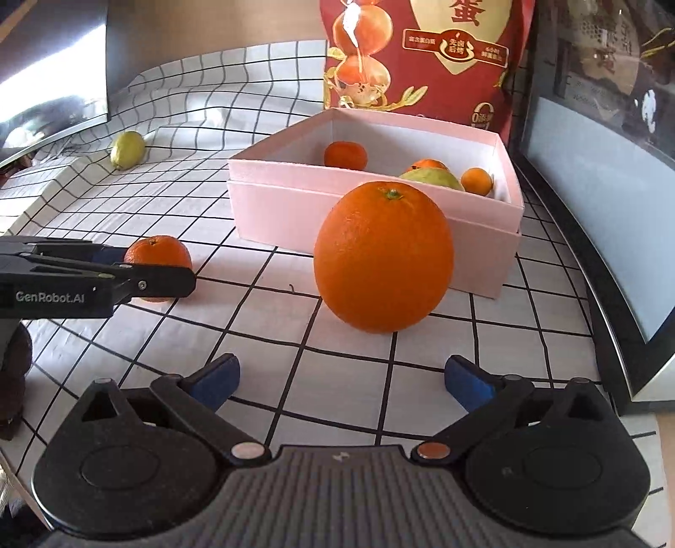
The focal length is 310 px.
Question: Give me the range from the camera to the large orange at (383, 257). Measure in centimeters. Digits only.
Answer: 12.3

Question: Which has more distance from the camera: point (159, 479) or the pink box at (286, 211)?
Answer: pink box at (286, 211)

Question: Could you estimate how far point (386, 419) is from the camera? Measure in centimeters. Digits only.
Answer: 13.4

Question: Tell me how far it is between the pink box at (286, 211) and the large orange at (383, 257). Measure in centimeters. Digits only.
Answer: 10.7

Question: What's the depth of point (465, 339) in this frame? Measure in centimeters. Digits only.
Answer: 16.8

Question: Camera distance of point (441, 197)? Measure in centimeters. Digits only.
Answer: 16.3

